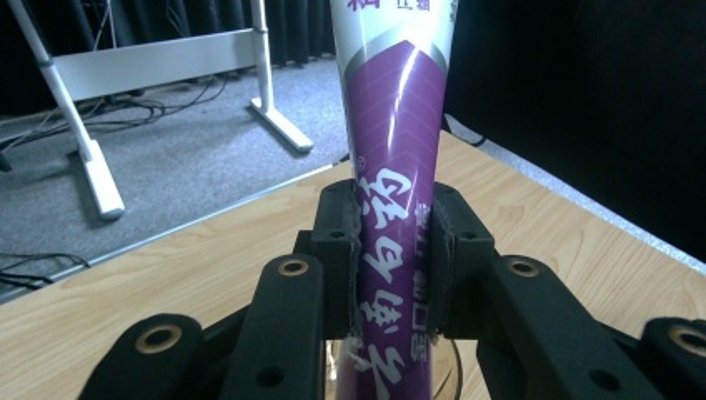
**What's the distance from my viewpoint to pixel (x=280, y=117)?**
Around 1.637 m

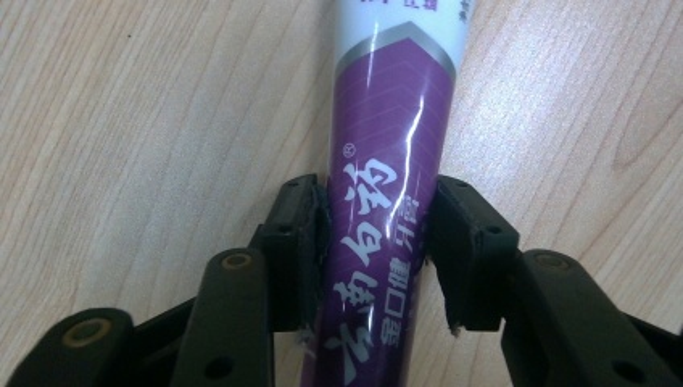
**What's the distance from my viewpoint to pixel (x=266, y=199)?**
Around 0.108 m

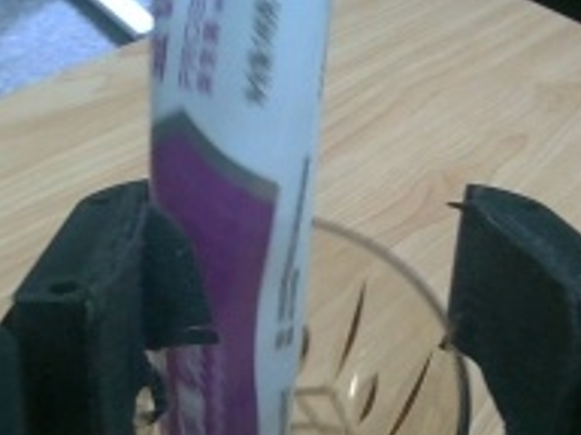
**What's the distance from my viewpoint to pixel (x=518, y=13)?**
Around 0.430 m

